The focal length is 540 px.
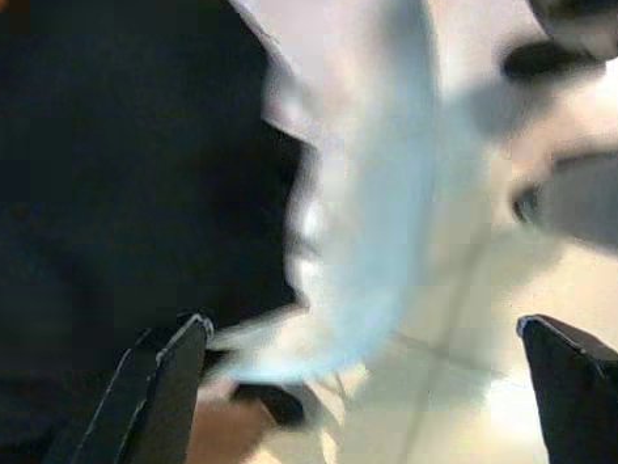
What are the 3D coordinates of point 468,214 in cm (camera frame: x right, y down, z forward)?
(22.1, -2.5, 73.6)

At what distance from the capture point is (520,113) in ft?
2.375

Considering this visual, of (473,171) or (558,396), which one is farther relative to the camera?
(473,171)

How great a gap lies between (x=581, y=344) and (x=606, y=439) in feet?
0.056

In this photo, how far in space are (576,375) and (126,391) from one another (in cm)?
7.3

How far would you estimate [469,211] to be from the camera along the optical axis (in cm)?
73.6

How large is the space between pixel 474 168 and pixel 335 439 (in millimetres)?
440

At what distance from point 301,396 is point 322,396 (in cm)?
3.4

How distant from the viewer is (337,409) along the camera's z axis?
77.1cm

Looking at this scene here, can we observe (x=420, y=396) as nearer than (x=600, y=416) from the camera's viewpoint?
No

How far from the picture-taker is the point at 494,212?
730mm

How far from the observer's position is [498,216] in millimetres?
728

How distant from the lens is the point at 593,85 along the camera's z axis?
0.705 m

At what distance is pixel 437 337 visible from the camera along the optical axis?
2.389ft

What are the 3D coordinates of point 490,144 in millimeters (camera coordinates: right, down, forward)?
(250, -120, 733)

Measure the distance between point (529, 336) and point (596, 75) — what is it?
0.724 m

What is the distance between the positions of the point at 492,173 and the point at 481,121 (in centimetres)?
7.4

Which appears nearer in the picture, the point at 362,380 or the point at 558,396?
the point at 558,396

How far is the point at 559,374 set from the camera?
0.306 ft

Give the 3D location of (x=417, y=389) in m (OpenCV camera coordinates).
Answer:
(0.152, 0.223, 0.735)

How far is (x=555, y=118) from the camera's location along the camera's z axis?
71.3 cm
